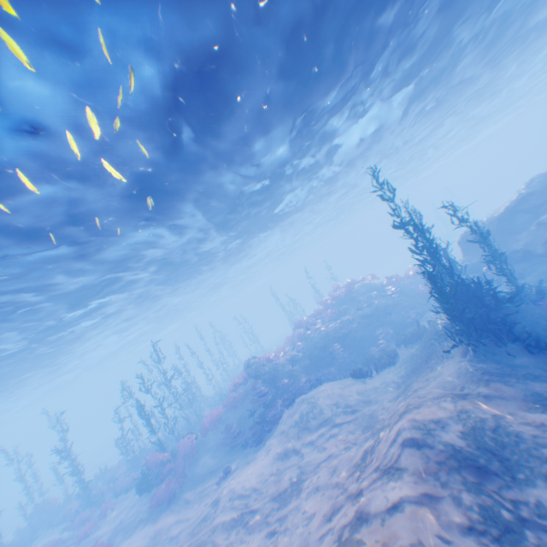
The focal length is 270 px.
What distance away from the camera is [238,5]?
6.47 m

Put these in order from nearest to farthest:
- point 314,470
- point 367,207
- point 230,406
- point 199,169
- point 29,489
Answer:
point 314,470
point 199,169
point 230,406
point 29,489
point 367,207

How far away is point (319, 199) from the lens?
90.5 feet

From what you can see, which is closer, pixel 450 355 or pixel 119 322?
pixel 450 355

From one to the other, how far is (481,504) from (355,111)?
16.0m

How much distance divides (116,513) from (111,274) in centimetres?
1459

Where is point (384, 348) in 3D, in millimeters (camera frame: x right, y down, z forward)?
(6475, 4375, 16000)

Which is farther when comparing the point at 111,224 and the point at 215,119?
the point at 111,224

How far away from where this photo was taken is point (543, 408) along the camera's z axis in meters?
5.57

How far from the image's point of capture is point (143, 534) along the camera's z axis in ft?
41.2

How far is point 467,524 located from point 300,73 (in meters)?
12.2

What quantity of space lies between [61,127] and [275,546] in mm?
11514

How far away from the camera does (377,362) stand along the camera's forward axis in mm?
16516

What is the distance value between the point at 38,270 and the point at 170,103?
31.9 ft

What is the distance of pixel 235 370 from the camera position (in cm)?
4031

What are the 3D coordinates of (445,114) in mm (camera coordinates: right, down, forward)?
(15211, -14079, 24156)

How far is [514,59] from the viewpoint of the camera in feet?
67.9

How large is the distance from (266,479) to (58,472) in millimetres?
25420

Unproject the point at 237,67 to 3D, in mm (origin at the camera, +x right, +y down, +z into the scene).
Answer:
(-1065, -6049, 8016)

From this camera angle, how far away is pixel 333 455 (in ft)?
29.1

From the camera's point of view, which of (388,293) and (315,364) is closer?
(315,364)

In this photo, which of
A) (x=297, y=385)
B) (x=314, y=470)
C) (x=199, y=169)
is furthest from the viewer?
(x=297, y=385)

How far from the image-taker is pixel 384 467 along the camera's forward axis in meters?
5.29
